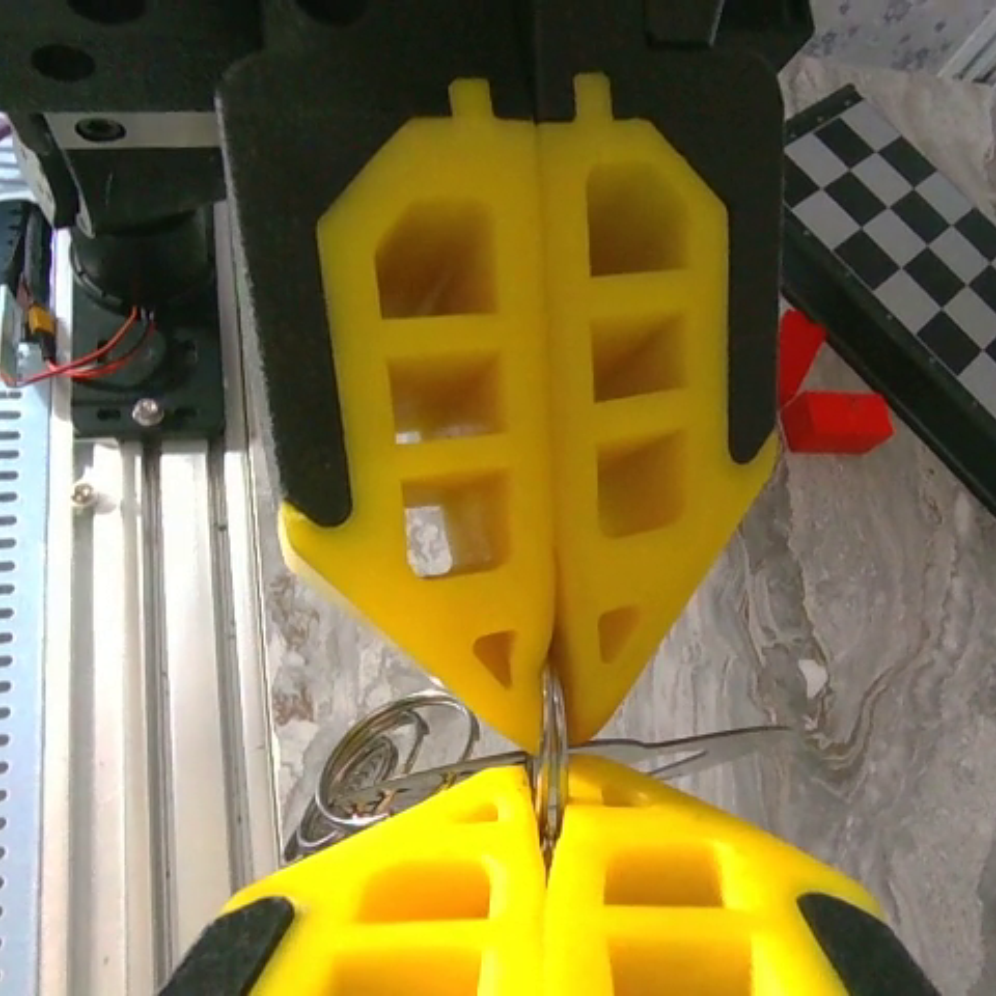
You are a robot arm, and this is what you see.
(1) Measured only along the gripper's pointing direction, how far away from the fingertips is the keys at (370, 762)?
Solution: 21.7 cm
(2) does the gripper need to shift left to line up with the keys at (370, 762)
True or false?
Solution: true
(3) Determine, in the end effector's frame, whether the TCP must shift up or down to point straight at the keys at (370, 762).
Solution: down
